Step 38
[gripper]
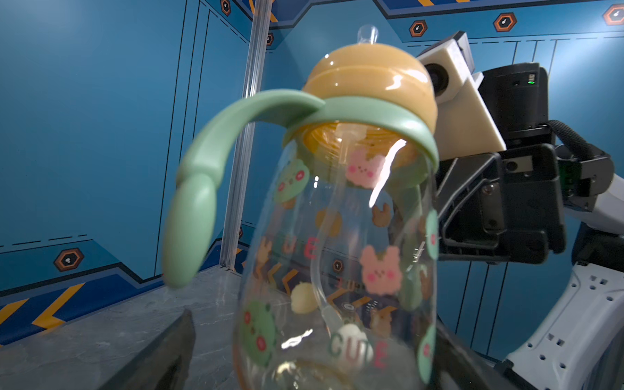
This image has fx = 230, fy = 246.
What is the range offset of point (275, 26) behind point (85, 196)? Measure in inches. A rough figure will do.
about 13 in
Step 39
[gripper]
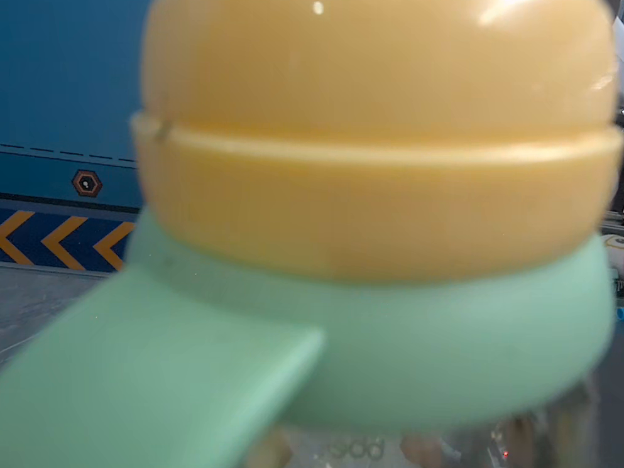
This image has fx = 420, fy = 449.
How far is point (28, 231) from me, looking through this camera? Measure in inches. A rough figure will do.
about 29 in
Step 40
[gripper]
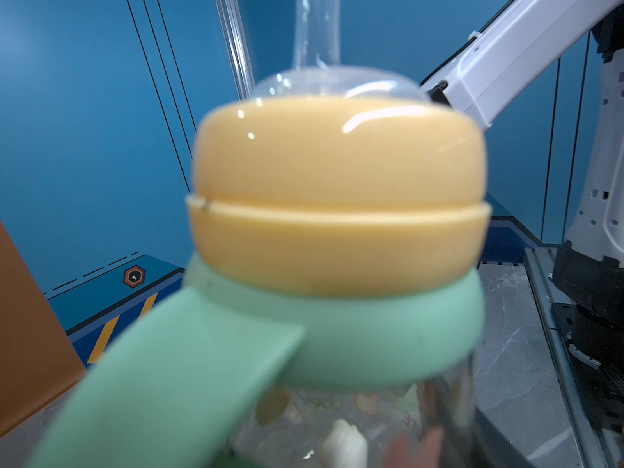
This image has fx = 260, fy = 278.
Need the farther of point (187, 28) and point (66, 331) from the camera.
point (187, 28)
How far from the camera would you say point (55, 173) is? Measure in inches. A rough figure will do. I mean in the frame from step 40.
about 19 in
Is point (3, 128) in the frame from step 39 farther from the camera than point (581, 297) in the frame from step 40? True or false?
true
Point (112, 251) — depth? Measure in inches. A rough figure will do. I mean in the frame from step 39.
about 30 in
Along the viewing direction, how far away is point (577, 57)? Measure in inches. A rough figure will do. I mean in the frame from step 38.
about 21 in
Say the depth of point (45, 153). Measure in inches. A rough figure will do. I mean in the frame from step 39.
about 27 in
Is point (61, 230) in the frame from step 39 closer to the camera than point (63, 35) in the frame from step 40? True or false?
false
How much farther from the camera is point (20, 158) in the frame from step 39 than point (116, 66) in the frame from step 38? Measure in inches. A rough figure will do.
8 in
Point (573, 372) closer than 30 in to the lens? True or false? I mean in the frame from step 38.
true
